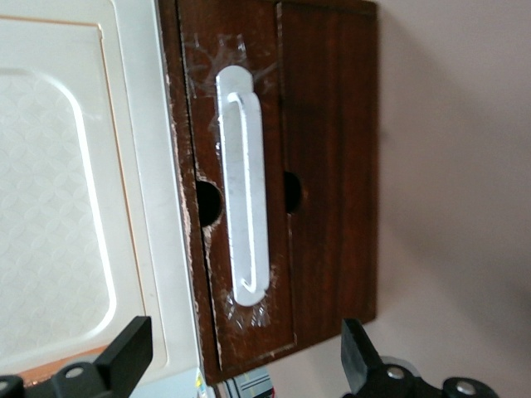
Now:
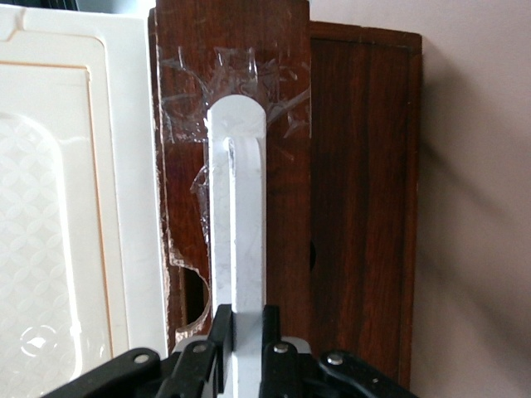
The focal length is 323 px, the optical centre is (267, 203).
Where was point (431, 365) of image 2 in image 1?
[395, 271]
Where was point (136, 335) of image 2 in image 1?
[161, 272]
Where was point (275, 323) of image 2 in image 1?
on the gripper
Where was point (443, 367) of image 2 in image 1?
[404, 269]
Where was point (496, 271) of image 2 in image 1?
[442, 186]
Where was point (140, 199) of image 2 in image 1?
[157, 149]
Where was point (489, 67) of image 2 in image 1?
[434, 29]
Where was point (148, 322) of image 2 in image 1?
[171, 260]
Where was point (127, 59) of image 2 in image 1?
[136, 18]
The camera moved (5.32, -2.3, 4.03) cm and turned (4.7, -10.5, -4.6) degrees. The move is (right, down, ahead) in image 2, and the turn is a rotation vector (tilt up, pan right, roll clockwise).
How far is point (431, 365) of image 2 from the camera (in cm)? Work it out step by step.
Match in image 1: (395, 271)
Lens distortion: small
Without the rotation = (395, 271) rotated by (-4.7, 10.5, 4.6) degrees = (466, 321)
Disparity in y = 321 − 365 = -44 px
Pixels from centre = 321 − 203 = 118 px
Depth = (focal length × move down − pixels from centre × move ahead) / disparity = (323 × (-2.3) − 118 × 4.03) / (-44) = (-742.9 − 475.54) / (-44) = -1218.44 / (-44) = 27.7 cm
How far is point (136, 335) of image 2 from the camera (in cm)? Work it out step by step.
Match in image 1: (161, 272)
Lens distortion: small
Without the rotation = (161, 272) rotated by (-4.7, 10.5, 4.6) degrees = (216, 290)
Disparity in x = 216 − 136 = 80 px
Pixels from centre = 216 − 267 = -51 px
Depth = (focal length × move right − pixels from centre × move ahead) / disparity = (323 × 5.32 − (-51) × 4.03) / 80 = (1718.36 − (-205.53)) / 80 = 1923.89 / 80 = 24.0 cm
